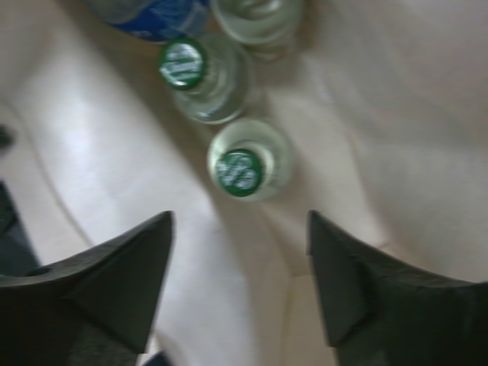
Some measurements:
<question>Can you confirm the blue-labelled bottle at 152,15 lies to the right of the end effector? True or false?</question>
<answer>False.</answer>
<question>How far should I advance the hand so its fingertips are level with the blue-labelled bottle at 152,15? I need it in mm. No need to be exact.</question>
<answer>Around 95 millimeters.</answer>
